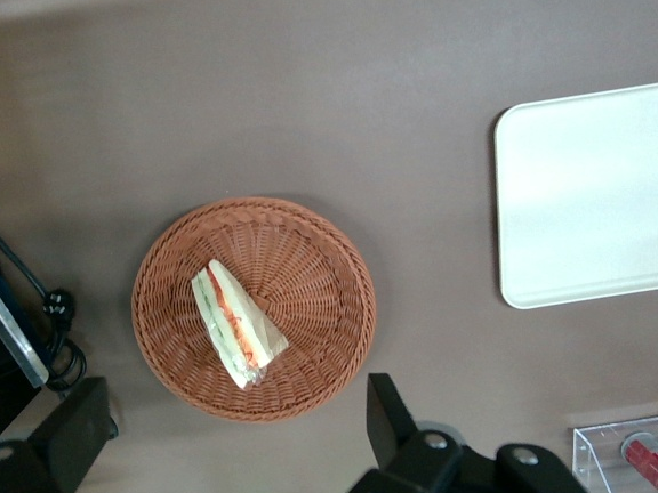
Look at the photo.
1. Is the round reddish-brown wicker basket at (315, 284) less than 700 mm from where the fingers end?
Yes.
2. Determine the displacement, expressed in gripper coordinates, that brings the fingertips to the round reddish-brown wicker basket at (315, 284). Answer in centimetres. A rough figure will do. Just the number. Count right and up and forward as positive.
4, -8, 40
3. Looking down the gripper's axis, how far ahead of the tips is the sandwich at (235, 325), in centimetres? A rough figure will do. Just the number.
32
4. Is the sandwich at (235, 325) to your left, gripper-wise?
Yes.
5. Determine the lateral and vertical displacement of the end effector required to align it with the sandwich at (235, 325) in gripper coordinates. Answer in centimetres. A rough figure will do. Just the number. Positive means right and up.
-5, -11
